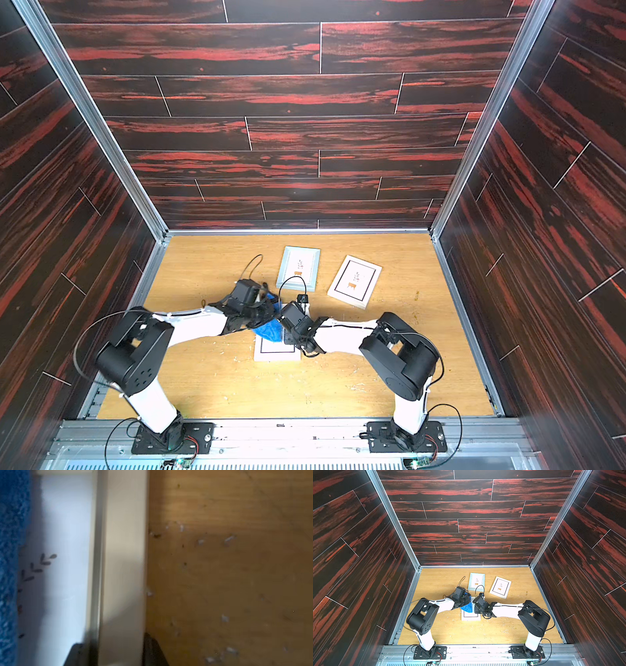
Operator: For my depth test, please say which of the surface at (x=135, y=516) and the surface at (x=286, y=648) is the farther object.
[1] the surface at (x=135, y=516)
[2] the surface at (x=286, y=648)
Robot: [2]
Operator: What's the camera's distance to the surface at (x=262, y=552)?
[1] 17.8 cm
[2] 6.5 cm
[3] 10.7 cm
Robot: [3]
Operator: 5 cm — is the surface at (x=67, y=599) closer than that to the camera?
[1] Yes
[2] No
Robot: [2]
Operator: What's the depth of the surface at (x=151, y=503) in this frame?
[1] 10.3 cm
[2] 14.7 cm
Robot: [1]
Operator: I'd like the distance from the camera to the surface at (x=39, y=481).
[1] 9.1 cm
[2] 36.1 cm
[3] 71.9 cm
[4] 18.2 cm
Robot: [1]
